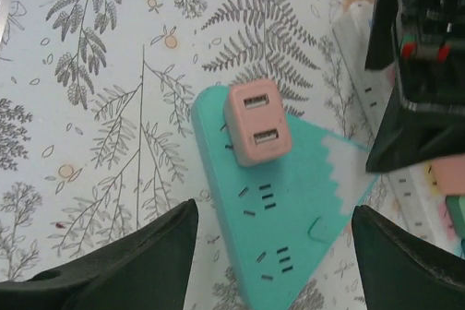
Input: Do you know how wide the plug at column 255, row 116 is?
1. 0.031m
2. 0.016m
Output: 1. 0.031m
Input: What's the range from the camera to the plug at column 255, row 116?
1. 0.986m
2. 0.320m
3. 0.182m
4. 0.562m
Output: 3. 0.182m
